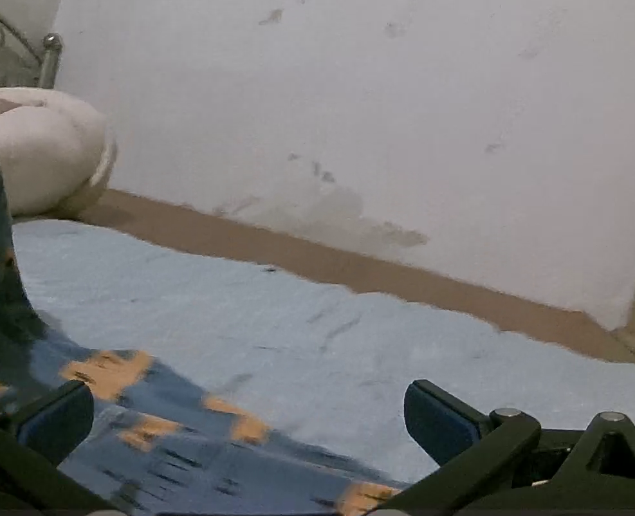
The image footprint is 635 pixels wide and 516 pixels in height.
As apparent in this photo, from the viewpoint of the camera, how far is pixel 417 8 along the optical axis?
1.374 m

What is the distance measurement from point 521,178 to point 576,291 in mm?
398

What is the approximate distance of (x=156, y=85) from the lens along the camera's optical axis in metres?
1.591

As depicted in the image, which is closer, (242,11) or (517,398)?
(517,398)

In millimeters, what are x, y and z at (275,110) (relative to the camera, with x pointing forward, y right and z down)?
(1512, -130, -481)

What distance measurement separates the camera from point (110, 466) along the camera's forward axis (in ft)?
0.610

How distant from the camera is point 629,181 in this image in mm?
1294

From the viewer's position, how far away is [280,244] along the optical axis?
126.9 cm

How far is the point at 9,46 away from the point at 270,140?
110.1 centimetres

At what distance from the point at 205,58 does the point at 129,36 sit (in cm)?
35.7

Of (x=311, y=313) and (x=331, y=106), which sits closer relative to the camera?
(x=311, y=313)

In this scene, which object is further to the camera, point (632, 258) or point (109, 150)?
point (632, 258)

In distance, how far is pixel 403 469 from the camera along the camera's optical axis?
0.268m

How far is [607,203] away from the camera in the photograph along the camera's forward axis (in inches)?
51.98

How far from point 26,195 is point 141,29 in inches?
47.19

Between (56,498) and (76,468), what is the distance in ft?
0.473

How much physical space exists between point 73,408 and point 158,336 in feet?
0.972

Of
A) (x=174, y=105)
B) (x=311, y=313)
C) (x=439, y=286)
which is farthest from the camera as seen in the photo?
(x=174, y=105)

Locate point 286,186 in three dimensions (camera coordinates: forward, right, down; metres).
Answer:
(1.537, -0.097, -0.229)

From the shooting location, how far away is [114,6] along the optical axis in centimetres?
158.9

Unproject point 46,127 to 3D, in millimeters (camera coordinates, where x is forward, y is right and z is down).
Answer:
(749, -484, -243)

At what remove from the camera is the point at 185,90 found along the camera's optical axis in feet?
5.150

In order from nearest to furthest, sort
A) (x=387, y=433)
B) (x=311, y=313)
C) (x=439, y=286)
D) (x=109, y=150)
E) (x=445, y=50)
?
1. (x=387, y=433)
2. (x=311, y=313)
3. (x=109, y=150)
4. (x=439, y=286)
5. (x=445, y=50)
